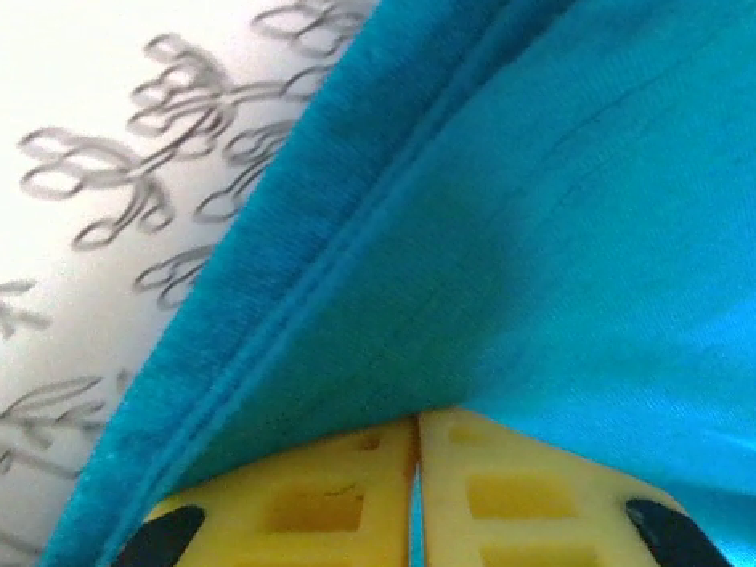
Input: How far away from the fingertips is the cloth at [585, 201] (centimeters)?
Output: 4.3 cm
